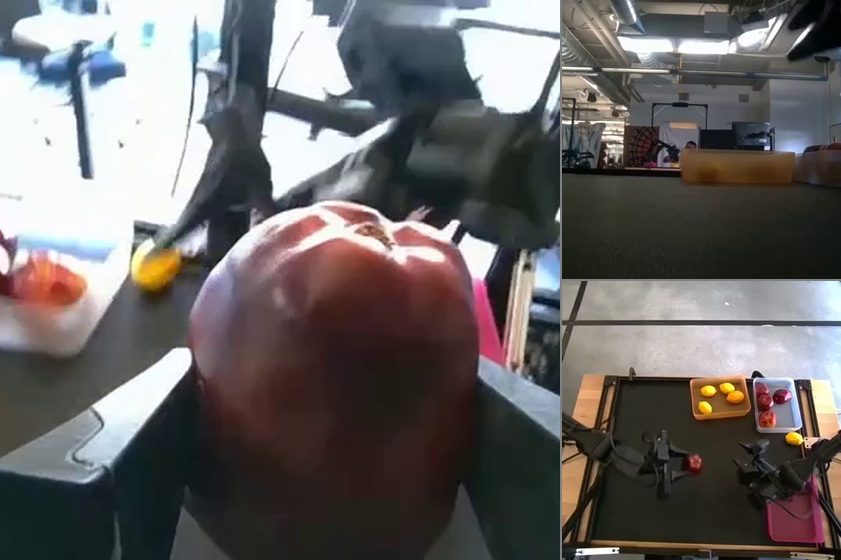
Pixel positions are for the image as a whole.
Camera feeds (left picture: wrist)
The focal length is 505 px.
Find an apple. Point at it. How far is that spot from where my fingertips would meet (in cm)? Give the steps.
Where the fingertips would meet: pixel (327, 373), depth ≈ 11.0 cm
Apple: pixel (336, 374), depth ≈ 8.2 cm
Ahead = object depth − fingertip depth = 8.2 − 11.0 = -2.8 cm
Right of the fingertips ≈ -0.1 cm
Down from the fingertips ≈ -0.5 cm
Distance = √(ahead² + right² + down²) = √((-2.8)² + (-0.1)² + (-0.5)²) = 2.8 cm
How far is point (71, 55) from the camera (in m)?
1.969
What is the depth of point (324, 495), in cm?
8.4
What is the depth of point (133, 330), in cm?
57.9
